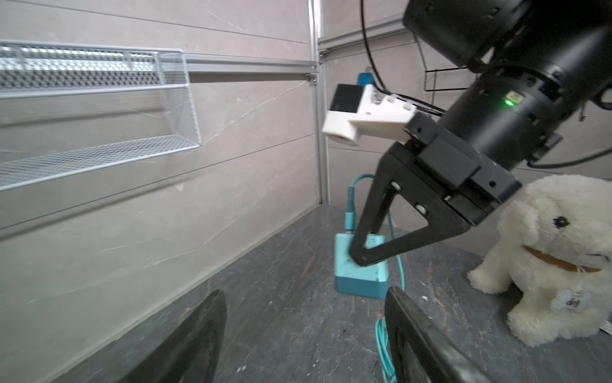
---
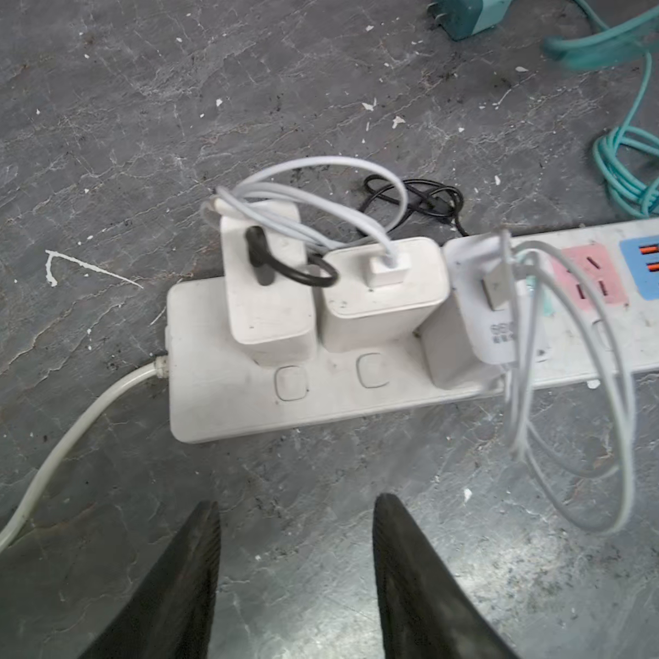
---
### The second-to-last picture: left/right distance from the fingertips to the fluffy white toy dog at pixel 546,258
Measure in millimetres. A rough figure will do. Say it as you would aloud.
Three hundred forty-three millimetres to the right.

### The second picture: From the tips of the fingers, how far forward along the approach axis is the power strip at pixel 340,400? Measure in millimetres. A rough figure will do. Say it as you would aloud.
Eighty-two millimetres.

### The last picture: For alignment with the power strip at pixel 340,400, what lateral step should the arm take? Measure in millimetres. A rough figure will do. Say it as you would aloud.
Twenty-three millimetres to the right.

